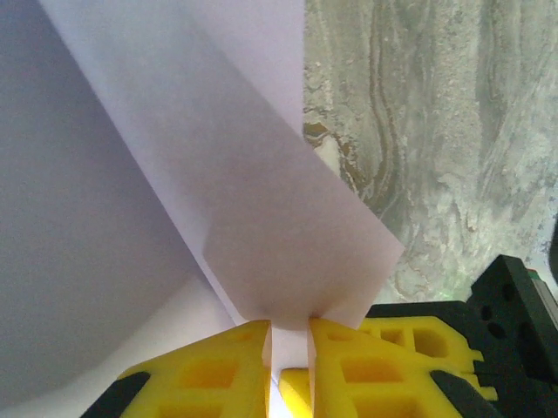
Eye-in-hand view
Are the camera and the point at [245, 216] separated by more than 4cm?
Yep
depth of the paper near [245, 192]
The depth is 9.2cm.
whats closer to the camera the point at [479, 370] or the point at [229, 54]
The point at [229, 54] is the nearer one.
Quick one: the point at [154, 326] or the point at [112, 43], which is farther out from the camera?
That's the point at [154, 326].
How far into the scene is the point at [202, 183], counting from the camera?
Roughly 8.6cm from the viewpoint.
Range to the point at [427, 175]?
Estimated at 19.1cm.
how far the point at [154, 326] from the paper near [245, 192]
About 4.5cm, straight-line.
